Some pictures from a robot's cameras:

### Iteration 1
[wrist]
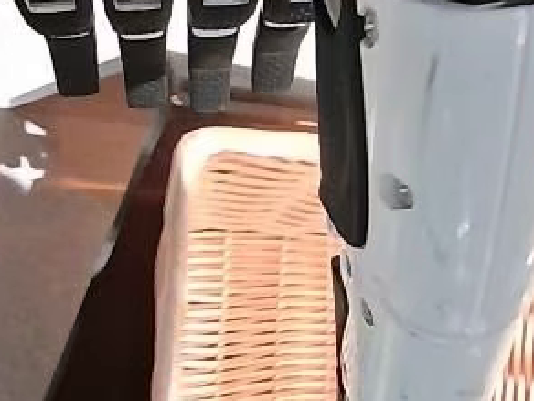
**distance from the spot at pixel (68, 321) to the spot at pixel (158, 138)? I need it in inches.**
14.6

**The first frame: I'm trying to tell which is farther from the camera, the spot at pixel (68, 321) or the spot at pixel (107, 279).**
spot at pixel (68, 321)


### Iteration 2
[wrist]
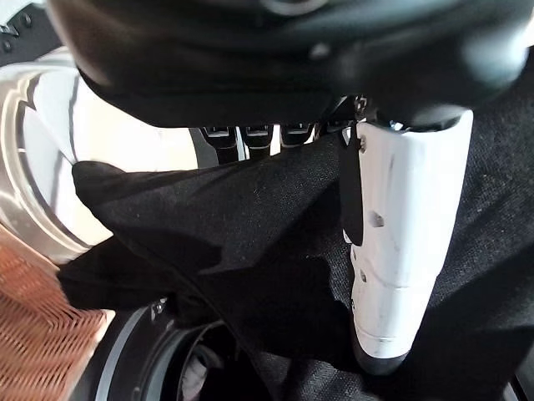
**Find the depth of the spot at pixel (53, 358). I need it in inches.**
11.7

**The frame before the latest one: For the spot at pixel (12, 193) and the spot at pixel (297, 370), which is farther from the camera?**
spot at pixel (12, 193)

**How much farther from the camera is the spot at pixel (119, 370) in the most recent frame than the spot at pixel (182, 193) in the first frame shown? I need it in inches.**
5.5

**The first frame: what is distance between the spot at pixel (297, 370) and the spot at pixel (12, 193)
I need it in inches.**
15.0

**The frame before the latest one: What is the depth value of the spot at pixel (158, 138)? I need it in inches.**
11.1

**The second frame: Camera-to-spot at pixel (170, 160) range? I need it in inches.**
11.6

